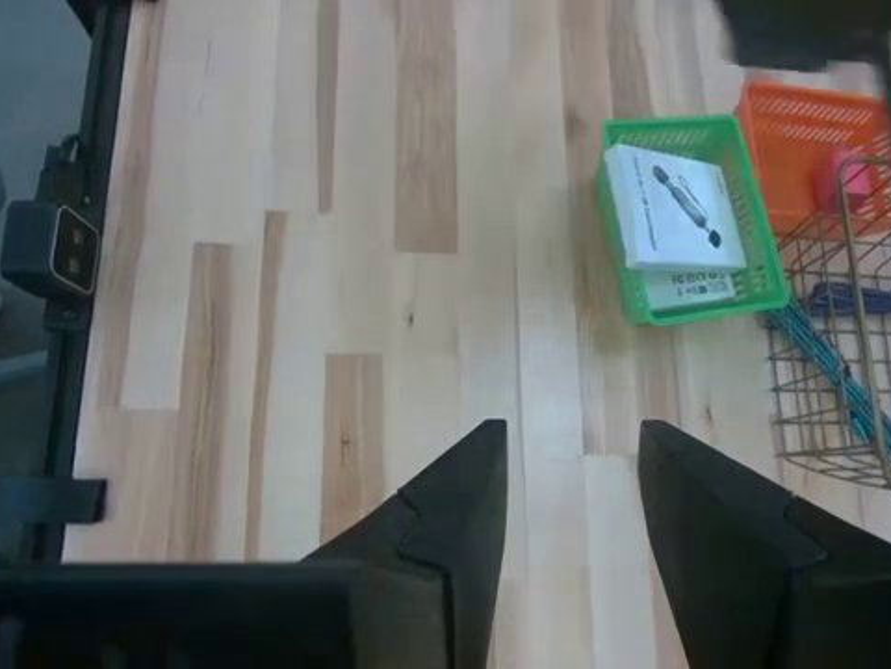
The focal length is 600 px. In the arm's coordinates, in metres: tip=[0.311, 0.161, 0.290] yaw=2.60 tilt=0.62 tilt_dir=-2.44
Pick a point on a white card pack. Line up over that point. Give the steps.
White card pack: at (669, 210)
Where the gripper would land: (431, 467)
Offset right in the picture ≈ 0.152 m
Offset up in the picture ≈ 0.173 m
Picture right, in the arm's axes = (cos(yaw), sin(yaw)) = (cos(2.60), sin(2.60)) = (-0.857, 0.516)
Picture up, in the arm's axes = (-sin(yaw), cos(yaw)) = (-0.516, -0.857)
Move = offset right × picture right + offset up × picture up = 0.152 × (-0.857, 0.516) + 0.173 × (-0.516, -0.857) = (-0.220, -0.070) m
Target = tip + move = (0.311, 0.161) + (-0.220, -0.070) = (0.091, 0.091) m
Distance to move = √((-0.220)² + (-0.070)²) = 0.231 m
Lined up already (within 0.02 m)? 0.231 ≥ 0.02, so no
